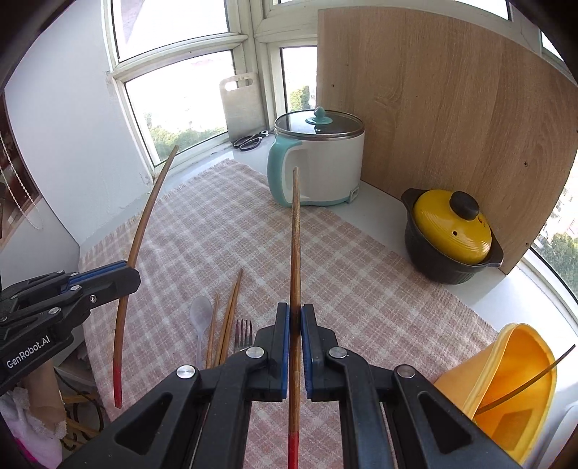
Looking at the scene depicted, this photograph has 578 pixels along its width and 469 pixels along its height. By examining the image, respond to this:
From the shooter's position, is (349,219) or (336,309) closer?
(336,309)

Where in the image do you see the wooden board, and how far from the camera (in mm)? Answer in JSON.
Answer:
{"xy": [451, 101], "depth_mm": 230}

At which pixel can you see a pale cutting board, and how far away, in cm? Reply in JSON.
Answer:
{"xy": [240, 102], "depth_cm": 58.2}

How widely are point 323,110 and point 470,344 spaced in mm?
450

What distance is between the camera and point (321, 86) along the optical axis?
40.3 centimetres

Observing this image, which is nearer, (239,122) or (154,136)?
(154,136)

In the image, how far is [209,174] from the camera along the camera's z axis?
1.784 ft

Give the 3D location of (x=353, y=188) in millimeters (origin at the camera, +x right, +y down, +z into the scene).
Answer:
(120, -121, 407)

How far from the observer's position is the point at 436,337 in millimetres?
243

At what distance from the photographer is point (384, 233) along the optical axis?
372 mm

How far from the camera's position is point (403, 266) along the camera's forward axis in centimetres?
32.2

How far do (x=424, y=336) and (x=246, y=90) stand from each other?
776 millimetres

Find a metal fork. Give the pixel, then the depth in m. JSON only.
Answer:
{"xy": [243, 334], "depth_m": 0.274}

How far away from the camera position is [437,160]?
0.316 metres

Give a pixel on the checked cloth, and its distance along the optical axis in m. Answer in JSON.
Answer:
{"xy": [361, 274], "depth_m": 0.321}

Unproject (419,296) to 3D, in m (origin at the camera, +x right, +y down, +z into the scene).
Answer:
(0.190, 0.068, 0.287)

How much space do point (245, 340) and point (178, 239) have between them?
247 mm

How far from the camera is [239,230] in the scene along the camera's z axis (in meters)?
0.397

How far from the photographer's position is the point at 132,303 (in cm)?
30.9

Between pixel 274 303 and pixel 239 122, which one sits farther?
pixel 239 122

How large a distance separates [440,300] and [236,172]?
52.7 cm
